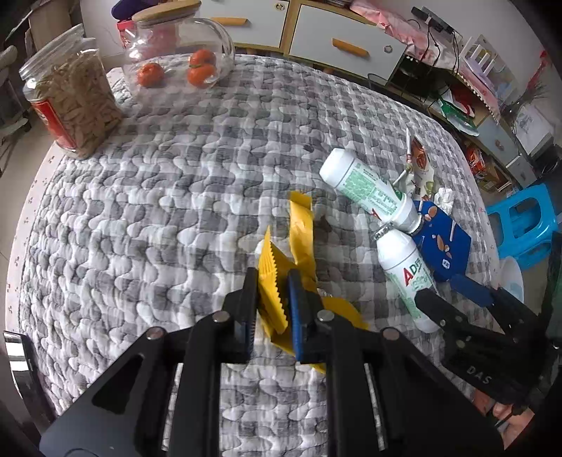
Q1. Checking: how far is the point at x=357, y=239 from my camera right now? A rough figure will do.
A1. 188 mm

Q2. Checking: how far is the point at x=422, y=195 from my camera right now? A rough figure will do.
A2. 219 mm

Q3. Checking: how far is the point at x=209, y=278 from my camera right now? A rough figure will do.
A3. 151 mm

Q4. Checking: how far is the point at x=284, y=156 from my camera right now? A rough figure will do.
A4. 205 mm

